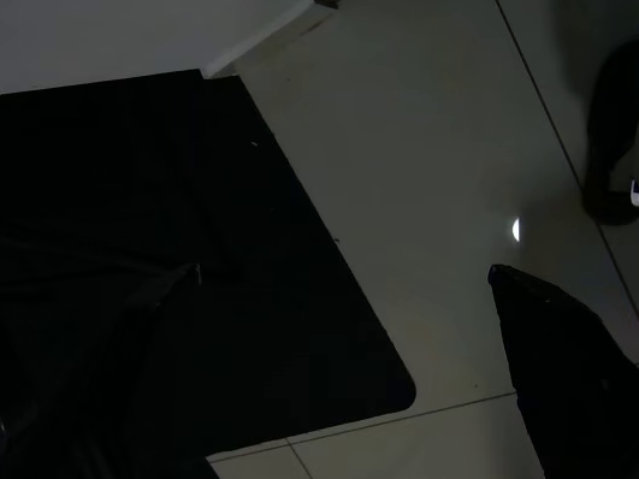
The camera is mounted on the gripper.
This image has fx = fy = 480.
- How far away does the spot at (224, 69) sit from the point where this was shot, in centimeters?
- 56.7 centimeters
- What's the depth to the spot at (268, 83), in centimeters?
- 62.3 centimeters
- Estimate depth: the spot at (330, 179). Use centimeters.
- 66.1 centimeters
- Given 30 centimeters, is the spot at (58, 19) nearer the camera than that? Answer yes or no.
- yes
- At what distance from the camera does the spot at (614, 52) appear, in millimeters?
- 515 millimeters
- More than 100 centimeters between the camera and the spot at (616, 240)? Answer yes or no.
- no
